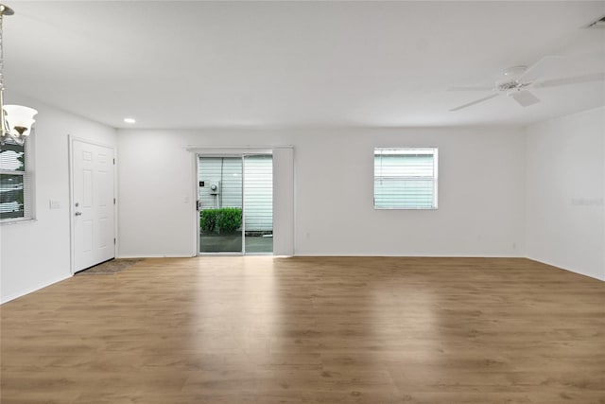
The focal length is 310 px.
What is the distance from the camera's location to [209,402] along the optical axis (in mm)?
1856

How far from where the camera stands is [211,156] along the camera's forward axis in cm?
610

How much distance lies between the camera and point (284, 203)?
5.98 metres

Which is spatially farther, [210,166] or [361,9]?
[210,166]

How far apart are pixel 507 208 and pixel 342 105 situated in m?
4.08

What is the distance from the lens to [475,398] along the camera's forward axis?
1.88 m

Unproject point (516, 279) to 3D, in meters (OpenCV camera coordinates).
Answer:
(3.11, 1.13, 4.45)

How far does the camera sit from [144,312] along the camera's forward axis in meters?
3.24

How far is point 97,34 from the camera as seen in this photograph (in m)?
2.33

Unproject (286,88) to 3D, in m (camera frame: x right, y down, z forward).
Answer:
(-0.18, -1.33, 3.60)

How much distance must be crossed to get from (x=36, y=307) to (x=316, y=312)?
3.10 meters

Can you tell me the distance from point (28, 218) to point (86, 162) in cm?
139

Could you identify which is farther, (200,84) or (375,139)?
(375,139)

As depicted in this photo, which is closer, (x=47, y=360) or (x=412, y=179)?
(x=47, y=360)

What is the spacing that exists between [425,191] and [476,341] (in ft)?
12.9

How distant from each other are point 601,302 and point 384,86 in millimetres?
3517

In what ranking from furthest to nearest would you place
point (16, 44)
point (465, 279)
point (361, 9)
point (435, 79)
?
point (465, 279), point (435, 79), point (16, 44), point (361, 9)

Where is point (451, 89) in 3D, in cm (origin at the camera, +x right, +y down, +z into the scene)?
(143, -108, 294)

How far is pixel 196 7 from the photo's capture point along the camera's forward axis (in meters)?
2.02

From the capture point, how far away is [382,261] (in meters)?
5.54

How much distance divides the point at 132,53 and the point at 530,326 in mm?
4387

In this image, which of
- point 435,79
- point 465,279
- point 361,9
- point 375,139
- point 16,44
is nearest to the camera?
point 361,9

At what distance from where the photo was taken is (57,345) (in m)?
2.55
